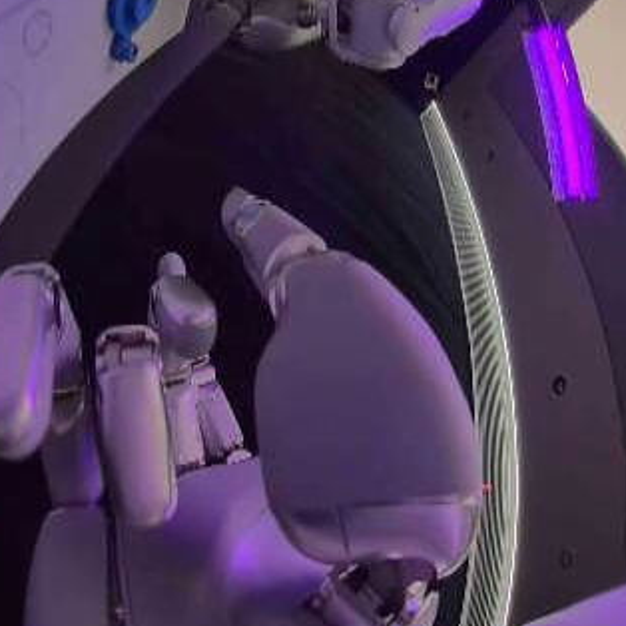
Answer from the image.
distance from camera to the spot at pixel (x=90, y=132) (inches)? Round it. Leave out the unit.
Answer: 7
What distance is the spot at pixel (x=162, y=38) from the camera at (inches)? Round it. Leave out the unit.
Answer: 8
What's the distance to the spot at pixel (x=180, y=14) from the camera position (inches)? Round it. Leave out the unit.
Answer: 9
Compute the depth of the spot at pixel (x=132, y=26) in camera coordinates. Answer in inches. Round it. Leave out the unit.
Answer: 5
